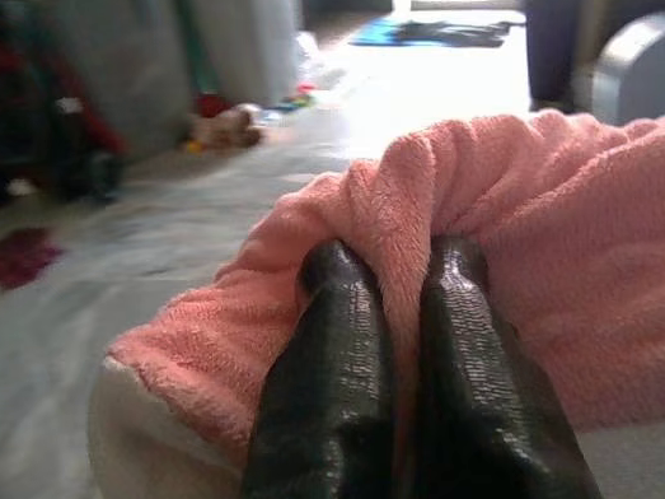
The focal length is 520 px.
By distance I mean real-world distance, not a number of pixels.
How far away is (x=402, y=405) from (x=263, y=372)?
0.02 m

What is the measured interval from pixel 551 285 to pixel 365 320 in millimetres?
46

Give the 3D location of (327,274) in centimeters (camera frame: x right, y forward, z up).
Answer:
(-0.1, 8.0, -0.4)

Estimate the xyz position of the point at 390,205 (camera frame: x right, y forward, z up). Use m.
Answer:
(0.010, 0.088, 0.007)

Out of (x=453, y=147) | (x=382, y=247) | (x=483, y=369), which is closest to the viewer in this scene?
(x=483, y=369)

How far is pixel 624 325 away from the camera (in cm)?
8.5

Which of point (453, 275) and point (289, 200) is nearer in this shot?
point (453, 275)

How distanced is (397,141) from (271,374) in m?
0.05

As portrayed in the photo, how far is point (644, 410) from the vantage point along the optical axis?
0.07 metres

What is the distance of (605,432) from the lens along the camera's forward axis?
75mm

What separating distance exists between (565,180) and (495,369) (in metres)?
0.06

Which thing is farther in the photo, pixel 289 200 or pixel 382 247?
pixel 289 200

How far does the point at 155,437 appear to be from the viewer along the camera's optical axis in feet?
0.25

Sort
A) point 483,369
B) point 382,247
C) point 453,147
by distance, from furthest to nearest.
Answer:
point 453,147 > point 382,247 > point 483,369

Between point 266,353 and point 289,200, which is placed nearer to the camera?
point 266,353

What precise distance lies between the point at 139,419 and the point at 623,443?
7.1 centimetres

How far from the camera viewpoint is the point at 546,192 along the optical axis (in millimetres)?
104

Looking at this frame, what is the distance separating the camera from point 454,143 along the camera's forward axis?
0.10 meters

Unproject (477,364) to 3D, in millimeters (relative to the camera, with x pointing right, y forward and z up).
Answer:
(17, 61, -14)

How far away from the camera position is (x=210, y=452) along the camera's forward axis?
0.07 m

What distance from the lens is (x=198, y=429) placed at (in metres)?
0.07

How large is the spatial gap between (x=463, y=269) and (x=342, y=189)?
1.20 inches

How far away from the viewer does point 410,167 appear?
0.09m
